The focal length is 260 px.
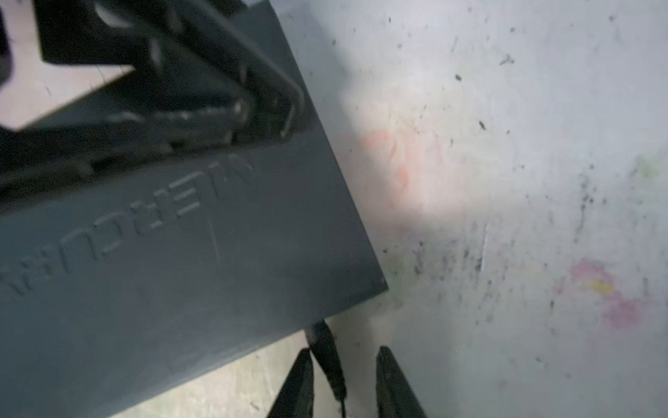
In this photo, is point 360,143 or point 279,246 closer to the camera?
point 279,246

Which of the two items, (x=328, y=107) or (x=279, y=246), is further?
(x=328, y=107)

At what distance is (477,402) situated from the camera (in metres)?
0.098

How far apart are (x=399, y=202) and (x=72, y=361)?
13.1cm

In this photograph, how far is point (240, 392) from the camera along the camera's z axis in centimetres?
10.8

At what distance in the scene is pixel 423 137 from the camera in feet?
0.359

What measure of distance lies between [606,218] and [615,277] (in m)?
0.021

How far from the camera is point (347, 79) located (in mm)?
116

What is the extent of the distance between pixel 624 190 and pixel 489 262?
0.058m

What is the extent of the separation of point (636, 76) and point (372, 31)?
10.7cm

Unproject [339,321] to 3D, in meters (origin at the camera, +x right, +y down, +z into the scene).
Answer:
(0.002, 0.042, 0.106)

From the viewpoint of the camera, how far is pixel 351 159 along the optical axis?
4.41 inches

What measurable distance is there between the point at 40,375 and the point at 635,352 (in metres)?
0.216

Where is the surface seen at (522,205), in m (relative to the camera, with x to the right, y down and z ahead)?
(0.075, -0.001, 0.103)

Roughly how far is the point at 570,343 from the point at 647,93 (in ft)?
0.318

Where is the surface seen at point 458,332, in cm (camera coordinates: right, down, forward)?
(4.8, 4.5, 10.1)

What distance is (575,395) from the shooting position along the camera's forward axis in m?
0.094

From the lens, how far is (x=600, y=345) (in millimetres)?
95

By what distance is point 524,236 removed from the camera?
101mm

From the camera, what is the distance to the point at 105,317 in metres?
0.095
